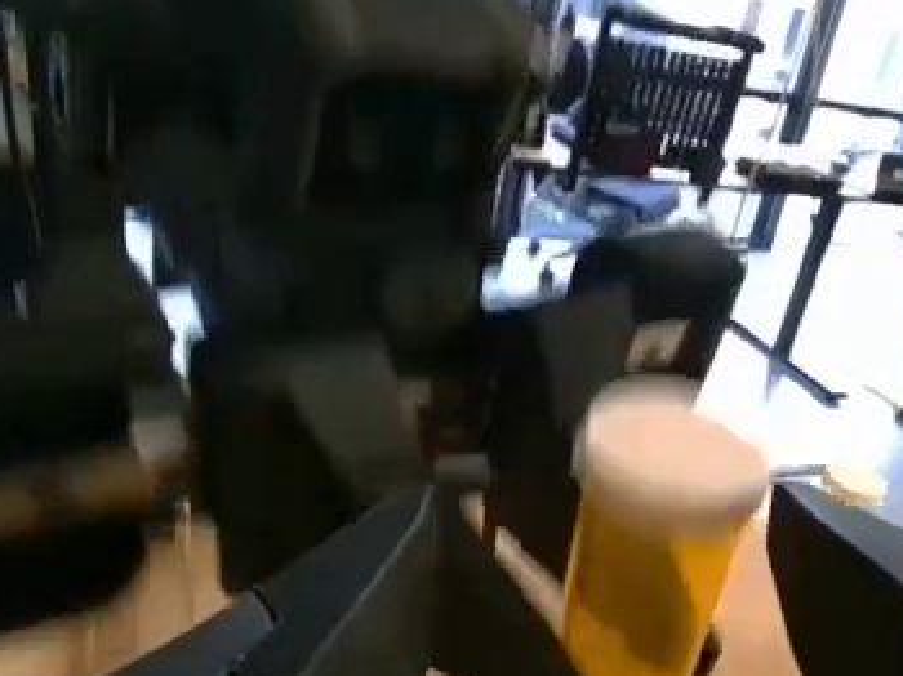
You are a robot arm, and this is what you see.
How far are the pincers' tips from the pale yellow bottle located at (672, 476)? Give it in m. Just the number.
0.009
